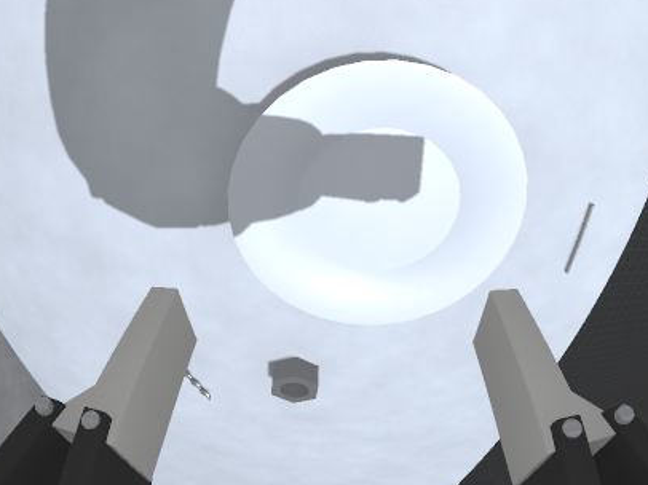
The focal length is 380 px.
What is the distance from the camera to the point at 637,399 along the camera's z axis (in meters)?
1.718

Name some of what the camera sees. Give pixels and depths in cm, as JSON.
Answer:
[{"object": "nut", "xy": [294, 374], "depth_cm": 24.5}, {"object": "plate", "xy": [377, 192], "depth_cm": 17.7}]

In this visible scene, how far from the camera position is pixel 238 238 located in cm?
18.1

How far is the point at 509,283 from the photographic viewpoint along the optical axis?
0.216 meters

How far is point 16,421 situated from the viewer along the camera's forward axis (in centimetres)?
42.3

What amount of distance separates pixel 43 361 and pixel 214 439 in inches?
7.57

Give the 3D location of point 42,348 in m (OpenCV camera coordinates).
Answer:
(-0.267, 0.104, 0.280)

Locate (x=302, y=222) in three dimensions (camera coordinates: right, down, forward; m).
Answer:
(-0.011, -0.010, 0.188)

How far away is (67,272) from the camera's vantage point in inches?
8.68

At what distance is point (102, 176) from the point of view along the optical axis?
0.179m

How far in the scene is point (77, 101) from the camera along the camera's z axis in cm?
15.4

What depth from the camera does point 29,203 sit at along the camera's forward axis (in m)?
0.190

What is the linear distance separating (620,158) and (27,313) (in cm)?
44.5

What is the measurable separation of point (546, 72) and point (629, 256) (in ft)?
4.305

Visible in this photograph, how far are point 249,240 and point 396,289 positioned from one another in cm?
8.4
